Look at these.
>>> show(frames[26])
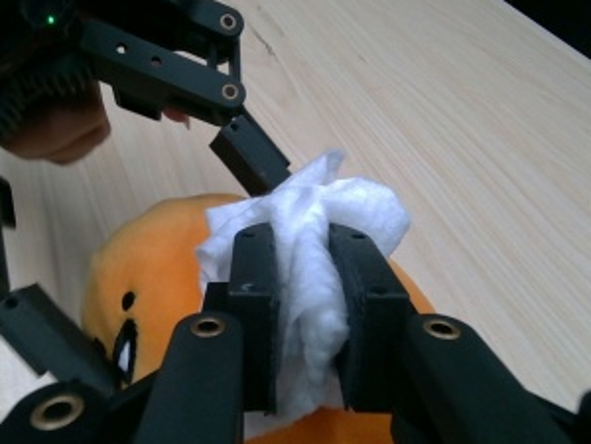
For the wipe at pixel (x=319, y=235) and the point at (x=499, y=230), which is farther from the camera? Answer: the point at (x=499, y=230)
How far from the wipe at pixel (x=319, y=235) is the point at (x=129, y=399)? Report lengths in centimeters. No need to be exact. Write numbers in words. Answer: five centimetres
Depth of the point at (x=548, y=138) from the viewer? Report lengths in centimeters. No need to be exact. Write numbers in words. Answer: thirty-eight centimetres
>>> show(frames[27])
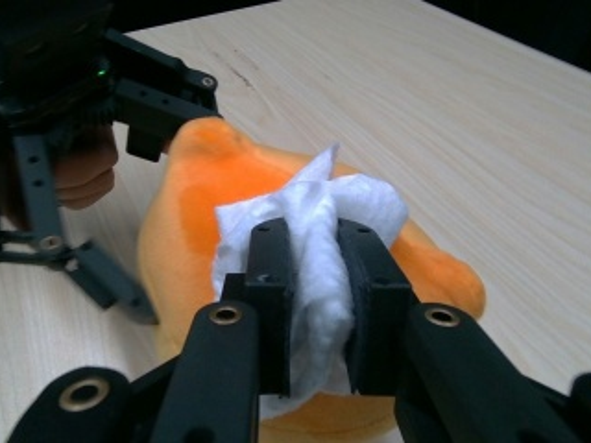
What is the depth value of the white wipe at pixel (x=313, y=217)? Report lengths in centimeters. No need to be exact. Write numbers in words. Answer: nine centimetres
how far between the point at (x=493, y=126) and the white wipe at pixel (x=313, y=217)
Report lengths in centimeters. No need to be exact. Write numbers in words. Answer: thirty-five centimetres
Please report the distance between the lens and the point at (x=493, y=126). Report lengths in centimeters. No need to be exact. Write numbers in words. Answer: thirty-eight centimetres
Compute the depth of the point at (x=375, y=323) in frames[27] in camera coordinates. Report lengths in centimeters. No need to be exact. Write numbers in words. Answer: seven centimetres
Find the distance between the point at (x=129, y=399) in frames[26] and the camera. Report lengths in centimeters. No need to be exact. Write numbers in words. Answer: six centimetres
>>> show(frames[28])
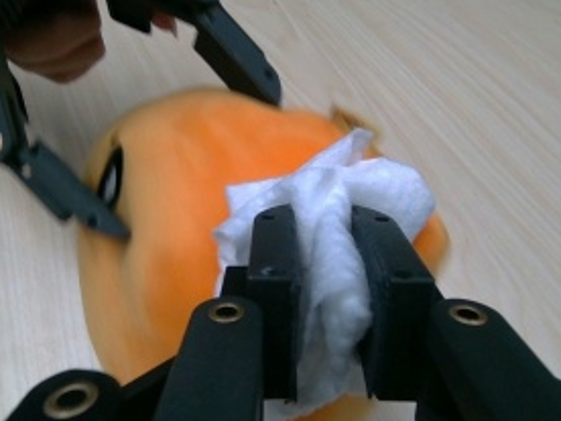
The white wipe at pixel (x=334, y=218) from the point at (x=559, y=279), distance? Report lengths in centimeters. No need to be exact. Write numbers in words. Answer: twenty centimetres
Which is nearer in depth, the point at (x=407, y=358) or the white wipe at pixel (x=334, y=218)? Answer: the point at (x=407, y=358)
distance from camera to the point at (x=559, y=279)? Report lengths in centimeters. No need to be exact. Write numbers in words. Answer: twenty-three centimetres
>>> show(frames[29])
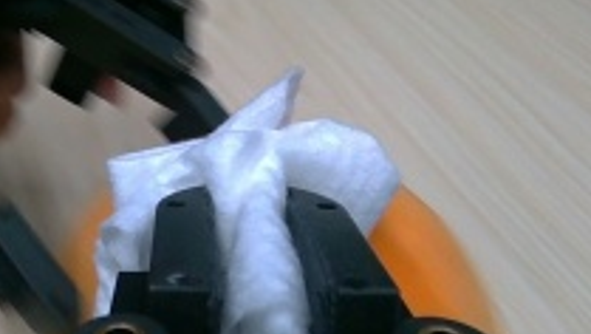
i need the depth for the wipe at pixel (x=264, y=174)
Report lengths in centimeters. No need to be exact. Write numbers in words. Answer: ten centimetres
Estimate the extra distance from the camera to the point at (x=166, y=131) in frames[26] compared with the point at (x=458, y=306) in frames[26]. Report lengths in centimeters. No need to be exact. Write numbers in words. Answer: four centimetres
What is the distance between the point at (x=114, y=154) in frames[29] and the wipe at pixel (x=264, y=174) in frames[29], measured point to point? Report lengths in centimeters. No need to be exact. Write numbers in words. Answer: twenty centimetres
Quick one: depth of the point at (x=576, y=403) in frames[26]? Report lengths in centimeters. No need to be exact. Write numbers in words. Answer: twenty-three centimetres
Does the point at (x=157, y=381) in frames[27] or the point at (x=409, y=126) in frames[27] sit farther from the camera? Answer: the point at (x=409, y=126) in frames[27]
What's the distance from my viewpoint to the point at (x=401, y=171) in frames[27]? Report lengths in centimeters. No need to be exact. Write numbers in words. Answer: thirty-three centimetres
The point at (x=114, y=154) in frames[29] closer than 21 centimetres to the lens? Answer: no
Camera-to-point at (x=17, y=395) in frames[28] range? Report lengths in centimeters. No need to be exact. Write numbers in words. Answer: eighteen centimetres
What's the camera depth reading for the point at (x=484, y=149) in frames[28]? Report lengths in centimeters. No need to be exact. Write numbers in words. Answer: twenty-eight centimetres
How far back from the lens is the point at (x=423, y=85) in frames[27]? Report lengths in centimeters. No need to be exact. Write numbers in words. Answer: forty-two centimetres
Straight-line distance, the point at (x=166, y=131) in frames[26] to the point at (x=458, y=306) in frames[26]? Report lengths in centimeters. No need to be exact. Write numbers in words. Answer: twenty-two centimetres
